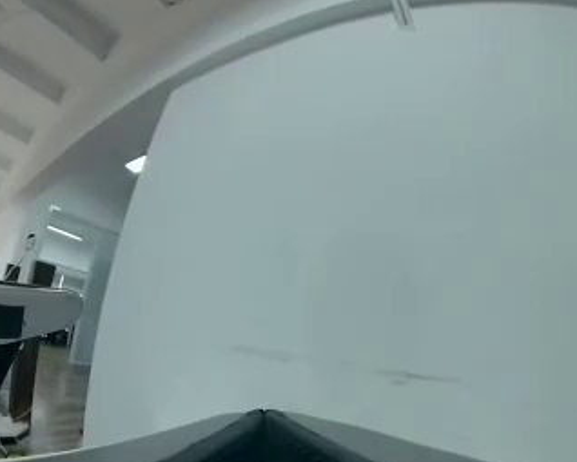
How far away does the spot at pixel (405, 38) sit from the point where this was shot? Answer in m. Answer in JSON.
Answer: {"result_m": 0.764}
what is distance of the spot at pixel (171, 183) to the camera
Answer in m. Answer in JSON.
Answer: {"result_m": 0.965}
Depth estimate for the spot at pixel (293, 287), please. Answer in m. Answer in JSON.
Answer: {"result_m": 0.575}
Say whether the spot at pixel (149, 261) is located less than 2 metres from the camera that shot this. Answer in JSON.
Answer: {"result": true}
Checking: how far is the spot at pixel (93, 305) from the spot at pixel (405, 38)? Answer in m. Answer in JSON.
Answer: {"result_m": 5.061}
